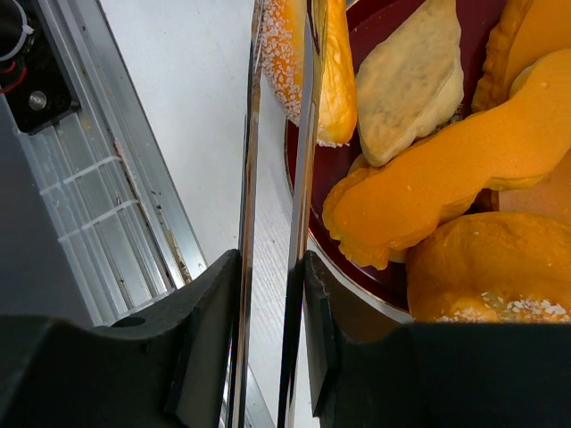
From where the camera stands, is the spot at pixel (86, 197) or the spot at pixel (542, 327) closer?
Comparing the spot at pixel (86, 197) with the spot at pixel (542, 327), the nearer to the camera is the spot at pixel (542, 327).

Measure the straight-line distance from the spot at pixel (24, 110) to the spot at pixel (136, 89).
Going straight from the spot at pixel (24, 110) to the spot at pixel (136, 89) covers 12.2 centimeters.

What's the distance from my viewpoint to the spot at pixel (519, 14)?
The camera sees the spot at pixel (519, 14) at a depth of 26.5 centimeters.

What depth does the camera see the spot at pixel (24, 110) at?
In this image, the depth of the spot at pixel (24, 110) is roughly 36.0 centimeters.

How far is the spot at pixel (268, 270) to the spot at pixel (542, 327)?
A string stretched from the spot at pixel (268, 270) to the spot at pixel (542, 327) would measure 30.3 centimeters.

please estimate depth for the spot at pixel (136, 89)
The spot at pixel (136, 89) is at a depth of 35.1 centimeters.

